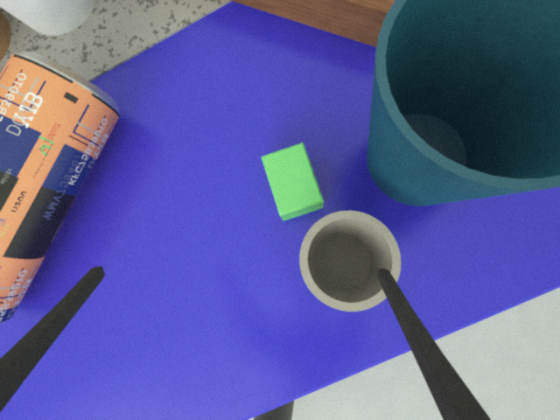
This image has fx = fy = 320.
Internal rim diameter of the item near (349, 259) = 1.4 in
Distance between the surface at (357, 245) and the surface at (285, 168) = 2.2 in
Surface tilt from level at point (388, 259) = 87 degrees
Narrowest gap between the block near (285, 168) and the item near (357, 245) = 0.4 in
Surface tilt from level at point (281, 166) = 0 degrees
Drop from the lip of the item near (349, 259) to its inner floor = 1.4 in
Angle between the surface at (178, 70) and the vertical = 90 degrees
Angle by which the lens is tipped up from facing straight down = 11 degrees
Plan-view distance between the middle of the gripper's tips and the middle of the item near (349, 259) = 1.5 in
